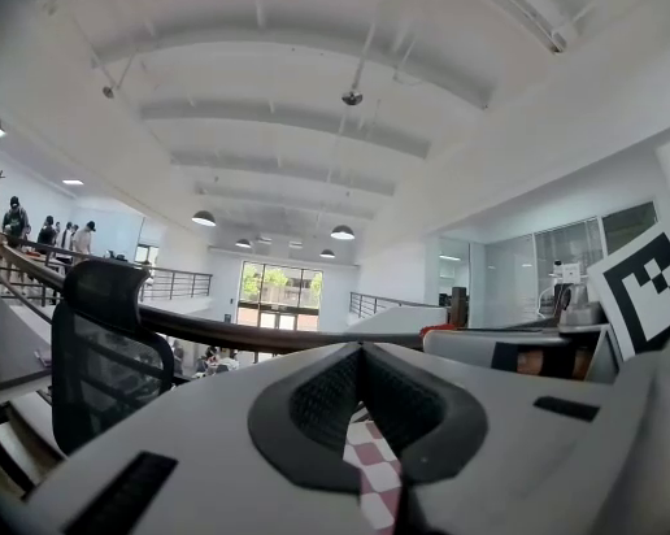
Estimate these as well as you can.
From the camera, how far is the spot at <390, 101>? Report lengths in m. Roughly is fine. 2.18 m.
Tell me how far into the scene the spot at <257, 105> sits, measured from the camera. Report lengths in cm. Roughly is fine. 258 cm.
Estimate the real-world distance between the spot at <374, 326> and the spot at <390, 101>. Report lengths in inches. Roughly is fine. 120 in.
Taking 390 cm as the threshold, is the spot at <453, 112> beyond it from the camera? No.
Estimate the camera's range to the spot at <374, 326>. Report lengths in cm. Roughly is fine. 212 cm.
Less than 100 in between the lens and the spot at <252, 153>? No.
